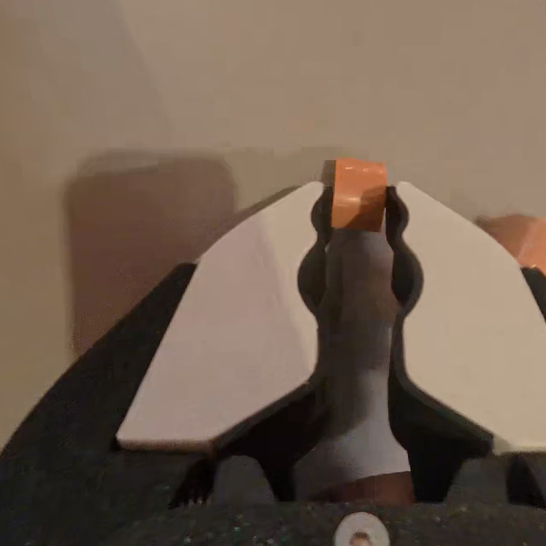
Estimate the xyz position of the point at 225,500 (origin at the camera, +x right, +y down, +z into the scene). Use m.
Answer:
(-0.005, 0.027, 0.062)

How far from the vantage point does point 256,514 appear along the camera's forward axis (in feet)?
0.185

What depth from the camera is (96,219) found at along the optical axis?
15.2 cm

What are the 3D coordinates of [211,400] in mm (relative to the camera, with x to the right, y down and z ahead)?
(-8, 18, 74)

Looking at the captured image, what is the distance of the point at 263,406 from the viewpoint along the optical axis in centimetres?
7.1

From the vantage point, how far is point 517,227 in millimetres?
125

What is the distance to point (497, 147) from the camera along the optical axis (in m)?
0.151

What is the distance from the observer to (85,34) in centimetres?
15.2

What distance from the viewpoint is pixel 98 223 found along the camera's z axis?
0.500 feet

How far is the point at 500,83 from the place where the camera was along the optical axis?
0.494ft

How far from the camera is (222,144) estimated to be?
0.498 feet
